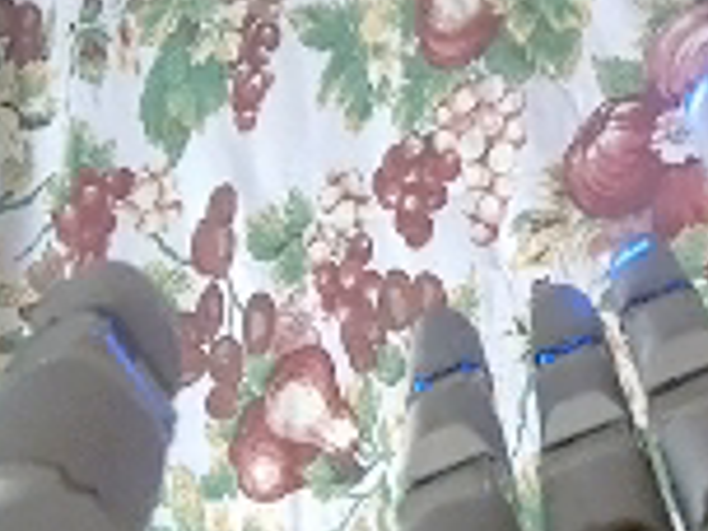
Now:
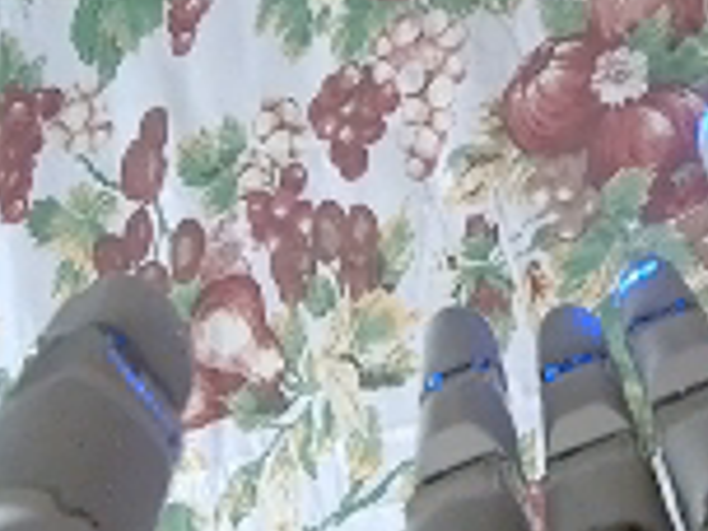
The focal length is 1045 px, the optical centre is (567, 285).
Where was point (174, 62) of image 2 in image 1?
[240, 140]
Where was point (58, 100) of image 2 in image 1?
[128, 181]
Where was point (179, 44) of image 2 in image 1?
[243, 121]
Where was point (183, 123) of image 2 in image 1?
[251, 199]
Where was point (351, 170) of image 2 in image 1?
[416, 238]
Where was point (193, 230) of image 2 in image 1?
[264, 304]
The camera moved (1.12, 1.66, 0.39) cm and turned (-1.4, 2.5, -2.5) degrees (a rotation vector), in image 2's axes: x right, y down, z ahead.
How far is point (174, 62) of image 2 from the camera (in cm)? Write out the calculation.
In image 1: (240, 140)
Lens distortion: small, but non-square pixels can throw off triangulation
Depth by eye ~ 64.6 cm
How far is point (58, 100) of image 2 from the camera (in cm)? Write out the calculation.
In image 1: (128, 181)
Lens distortion: small, but non-square pixels can throw off triangulation
Depth by eye ~ 67.4 cm
